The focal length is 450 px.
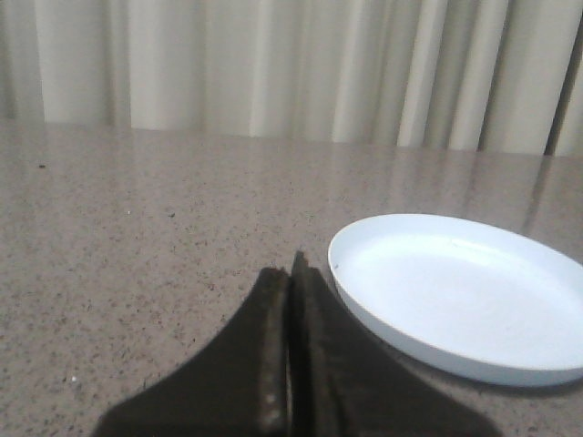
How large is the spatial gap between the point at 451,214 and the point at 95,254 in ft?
1.089

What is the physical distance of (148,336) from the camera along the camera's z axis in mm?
246

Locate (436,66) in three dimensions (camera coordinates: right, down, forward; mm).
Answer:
(223, -203, 695)

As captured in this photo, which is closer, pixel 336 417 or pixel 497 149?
pixel 336 417

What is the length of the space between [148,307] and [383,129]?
553 mm

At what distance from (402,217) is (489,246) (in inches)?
2.87

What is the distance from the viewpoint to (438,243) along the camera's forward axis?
374 millimetres

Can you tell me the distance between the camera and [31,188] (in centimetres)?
43.4

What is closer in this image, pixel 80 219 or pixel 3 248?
pixel 3 248

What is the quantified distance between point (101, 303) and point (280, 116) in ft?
1.611

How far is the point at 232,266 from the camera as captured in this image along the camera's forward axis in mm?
324

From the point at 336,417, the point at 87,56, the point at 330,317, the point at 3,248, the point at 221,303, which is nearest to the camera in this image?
the point at 336,417

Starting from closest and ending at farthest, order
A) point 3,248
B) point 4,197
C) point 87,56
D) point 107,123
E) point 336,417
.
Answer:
point 336,417
point 3,248
point 4,197
point 87,56
point 107,123

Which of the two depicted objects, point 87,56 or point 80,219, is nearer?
point 80,219

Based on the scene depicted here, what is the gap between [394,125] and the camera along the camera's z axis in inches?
28.86

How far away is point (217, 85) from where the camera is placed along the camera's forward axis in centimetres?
69.7

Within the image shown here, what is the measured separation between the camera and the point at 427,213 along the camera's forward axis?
0.453 m

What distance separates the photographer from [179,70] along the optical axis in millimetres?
675

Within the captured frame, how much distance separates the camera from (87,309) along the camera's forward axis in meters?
0.264

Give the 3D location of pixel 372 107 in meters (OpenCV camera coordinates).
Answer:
(0.129, -0.146, 0.723)

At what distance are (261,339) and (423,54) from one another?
0.676 metres

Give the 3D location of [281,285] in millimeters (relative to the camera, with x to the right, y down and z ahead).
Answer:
(-2, 21, 107)

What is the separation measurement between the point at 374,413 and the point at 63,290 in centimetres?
27.0
